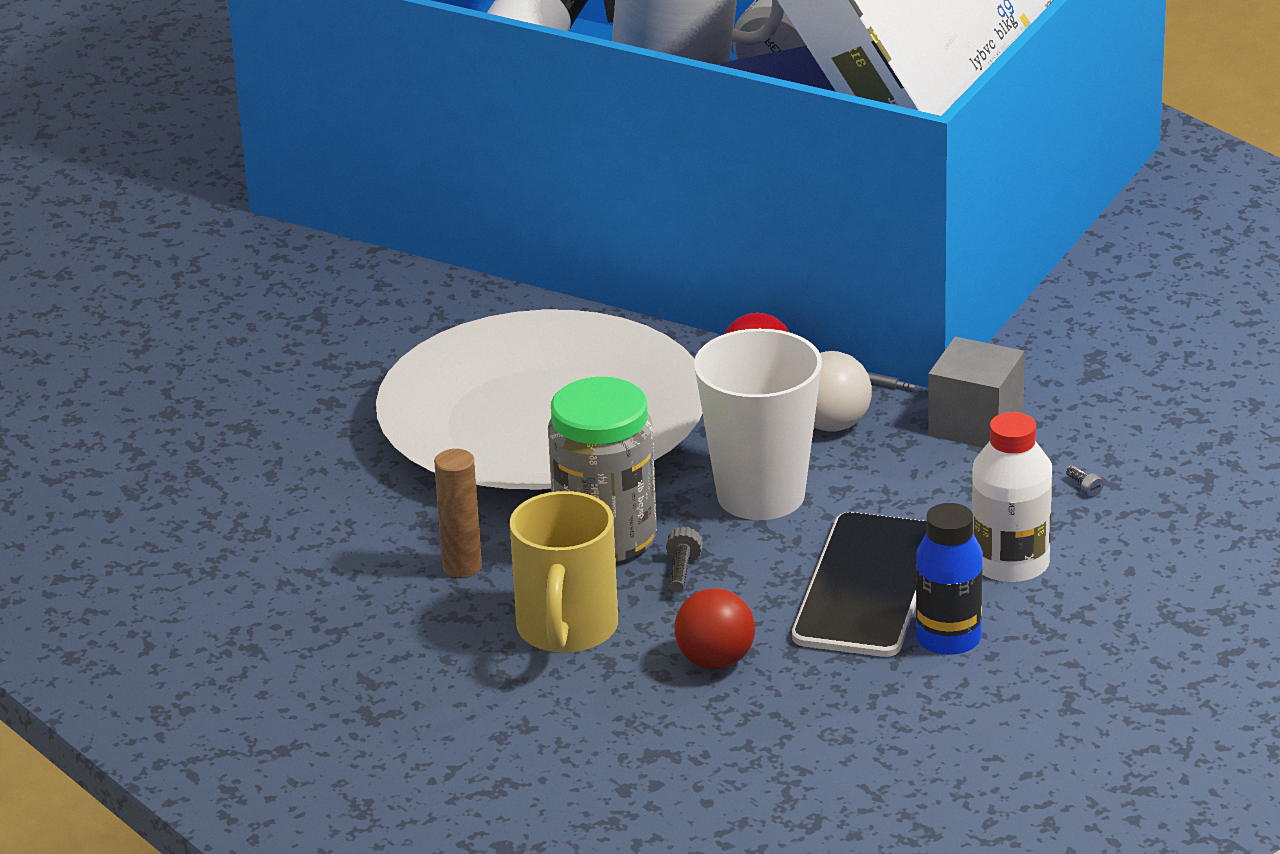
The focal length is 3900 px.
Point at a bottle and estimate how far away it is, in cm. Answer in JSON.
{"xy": [949, 582], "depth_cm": 251.1}
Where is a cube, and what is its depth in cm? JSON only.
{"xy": [973, 390], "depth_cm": 272.2}
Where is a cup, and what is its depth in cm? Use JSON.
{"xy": [759, 418], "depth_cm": 262.1}
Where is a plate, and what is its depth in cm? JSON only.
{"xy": [514, 385], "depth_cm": 282.7}
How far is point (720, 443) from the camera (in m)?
2.650
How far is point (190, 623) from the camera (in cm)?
260.2
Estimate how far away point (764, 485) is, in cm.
265.9
